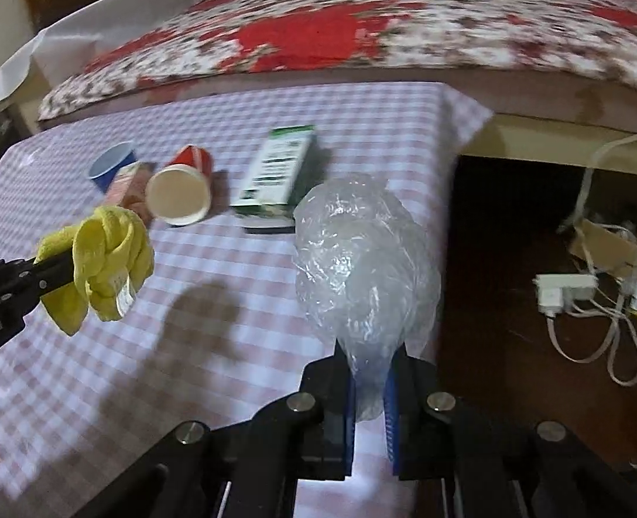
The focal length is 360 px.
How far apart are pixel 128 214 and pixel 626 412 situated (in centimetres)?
82.1

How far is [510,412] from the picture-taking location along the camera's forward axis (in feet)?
1.79

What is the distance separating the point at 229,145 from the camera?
46.9 cm

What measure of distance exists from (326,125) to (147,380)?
360 mm

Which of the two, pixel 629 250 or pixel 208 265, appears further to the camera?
pixel 629 250

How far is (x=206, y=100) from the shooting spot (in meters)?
0.61

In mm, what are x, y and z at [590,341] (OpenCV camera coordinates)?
(551, 183, 571)

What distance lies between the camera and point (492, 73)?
455 millimetres

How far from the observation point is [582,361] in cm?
55.4

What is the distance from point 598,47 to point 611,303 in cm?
54.1

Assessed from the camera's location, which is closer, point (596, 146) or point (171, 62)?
point (596, 146)

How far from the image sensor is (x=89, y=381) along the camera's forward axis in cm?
27.0

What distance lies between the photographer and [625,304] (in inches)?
22.50

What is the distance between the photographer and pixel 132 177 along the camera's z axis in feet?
1.26

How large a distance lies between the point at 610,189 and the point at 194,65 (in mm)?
1010

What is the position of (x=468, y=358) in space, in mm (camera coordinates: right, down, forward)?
(284, 198, 634)

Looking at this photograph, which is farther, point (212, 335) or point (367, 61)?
point (367, 61)

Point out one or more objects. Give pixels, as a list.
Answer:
- crumpled clear plastic bag (367, 268)
